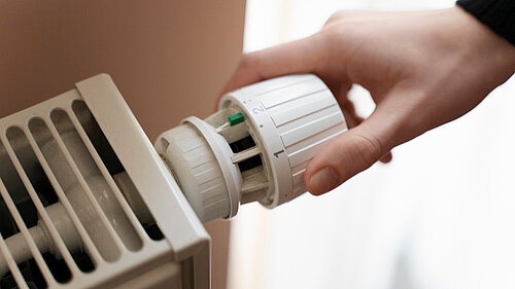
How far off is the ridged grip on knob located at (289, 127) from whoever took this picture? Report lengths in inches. 15.7in.
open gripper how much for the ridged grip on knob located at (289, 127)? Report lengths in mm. 52mm.
